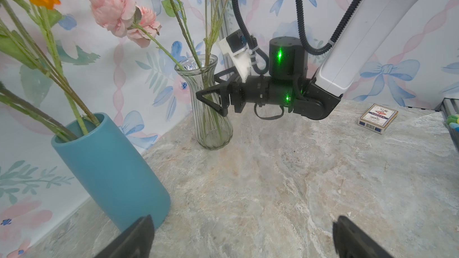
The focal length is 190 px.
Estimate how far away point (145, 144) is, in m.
0.581
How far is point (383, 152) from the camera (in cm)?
42.4
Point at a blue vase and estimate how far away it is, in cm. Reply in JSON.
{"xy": [102, 159], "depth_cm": 26.7}
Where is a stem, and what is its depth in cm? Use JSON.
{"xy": [135, 26], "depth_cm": 29.9}
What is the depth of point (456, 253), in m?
0.271
